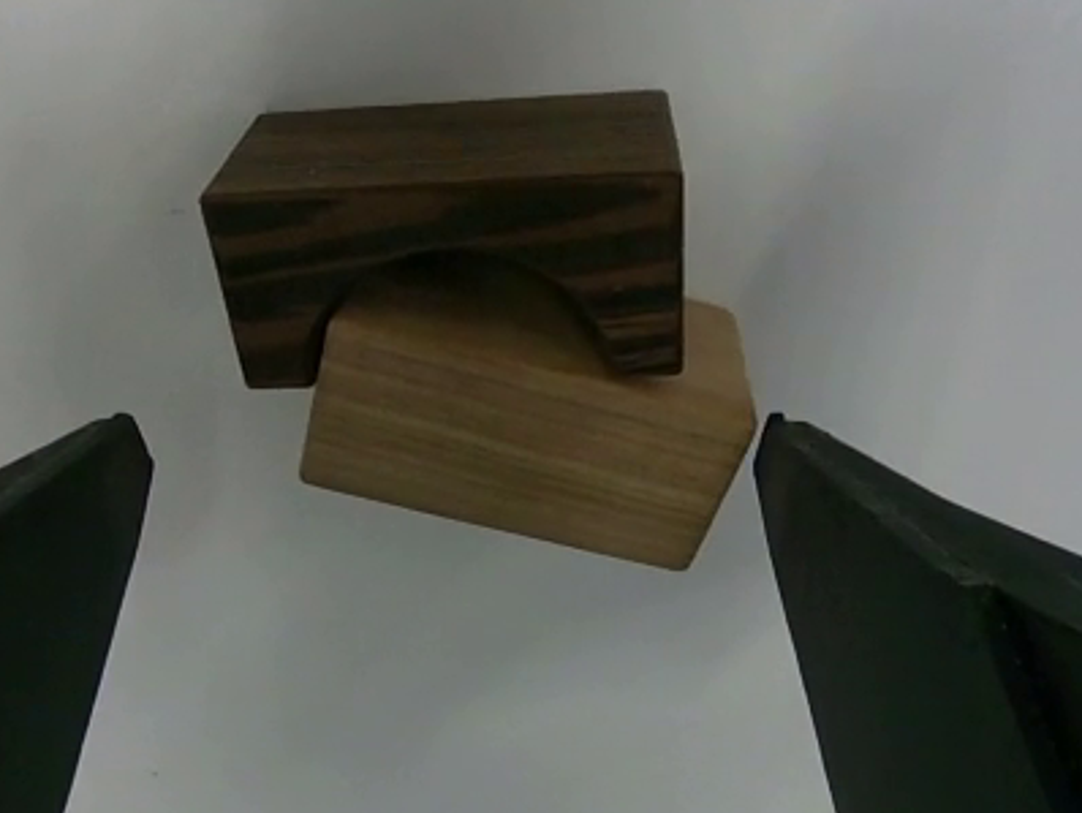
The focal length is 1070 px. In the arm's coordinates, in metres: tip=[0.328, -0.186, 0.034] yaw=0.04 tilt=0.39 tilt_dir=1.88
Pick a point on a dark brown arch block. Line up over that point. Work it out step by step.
Dark brown arch block: pixel (444, 218)
Going straight down, the gripper lands at: (446, 446)
Offset right in the image ≈ 0.001 m
Offset up in the image ≈ 0.036 m
Image right, in the arm's axes = (cos(yaw), sin(yaw)) = (cos(0.04), sin(0.04)) = (0.999, 0.040)
Image up, in the arm's axes = (-sin(yaw), cos(yaw)) = (-0.040, 0.999)
Move = offset right × image right + offset up × image up = 0.001 × (0.999, 0.040) + 0.036 × (-0.040, 0.999) = (0.000, 0.036) m
New position = tip + move = (0.328, -0.186) + (0.000, 0.036) = (0.328, -0.150) m
Length of the move = √(0.000² + 0.036²) = 0.036 m
Already lined up (within 0.02 m)? 0.036 ≥ 0.02, so no
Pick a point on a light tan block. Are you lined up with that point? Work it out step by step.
Light tan block: pixel (526, 436)
Going straight down, the gripper lands at: (446, 446)
Offset right in the image ≈ 0.012 m
Offset up in the image ≈ 0.005 m
Image right, in the arm's axes = (cos(yaw), sin(yaw)) = (cos(0.04), sin(0.04)) = (0.999, 0.040)
Image up, in the arm's axes = (-sin(yaw), cos(yaw)) = (-0.040, 0.999)
Move = offset right × image right + offset up × image up = 0.012 × (0.999, 0.040) + 0.005 × (-0.040, 0.999) = (0.012, 0.005) m
New position = tip + move = (0.328, -0.186) + (0.012, 0.005) = (0.340, -0.181) m
Length of the move = √(0.012² + 0.005²) = 0.013 m
Lined up (within 0.02 m)? 0.013 < 0.02, so yes
